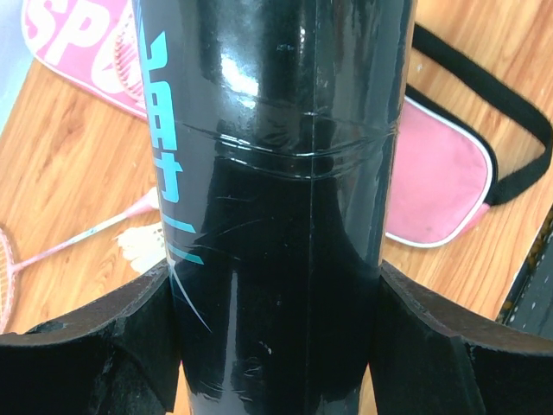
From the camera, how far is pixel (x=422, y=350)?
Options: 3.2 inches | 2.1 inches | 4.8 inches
3.2 inches
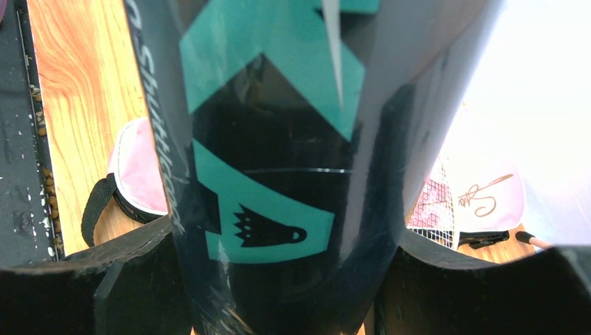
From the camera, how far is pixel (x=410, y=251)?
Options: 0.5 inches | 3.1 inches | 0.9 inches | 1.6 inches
3.1 inches
